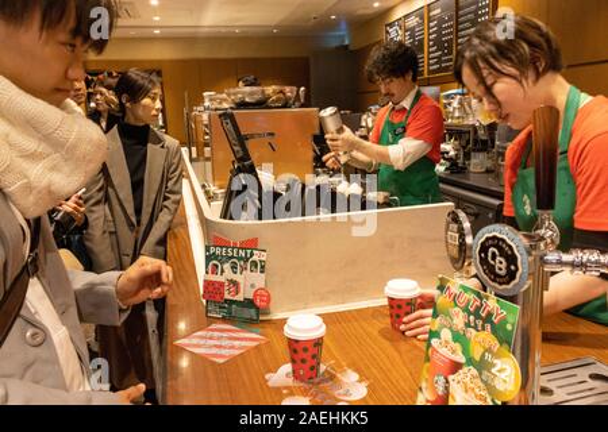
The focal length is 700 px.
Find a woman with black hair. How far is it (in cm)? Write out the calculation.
Position in the image: (134, 220)
Opposite edges: (129, 385), (137, 69)
Apparent size = sqrt((137 - 129)^2 + (385 - 69)^2) = 316 px
True size: about 125.2 cm
Depth = focal length * true size / apparent size = 700 * 125.2 / 316 = 277.3 cm
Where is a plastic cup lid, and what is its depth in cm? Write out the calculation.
Position in the image: (304, 327)
Opposite edges: (283, 328), (324, 326)
Apparent size = sqrt((324 - 283)^2 + (328 - 326)^2) = 41 px
True size: about 8.6 cm
Depth = focal length * true size / apparent size = 700 * 8.6 / 41 = 146.8 cm
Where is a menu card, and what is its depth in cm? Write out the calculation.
Position in the image: (469, 348)
Opposite edges: (466, 404), (472, 288)
Apparent size = sqrt((472 - 466)^2 + (404 - 288)^2) = 116 px
True size: about 20.4 cm
Depth = focal length * true size / apparent size = 700 * 20.4 / 116 = 123.1 cm
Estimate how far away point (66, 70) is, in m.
1.27
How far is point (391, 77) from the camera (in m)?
2.79
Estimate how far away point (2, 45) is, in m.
1.20
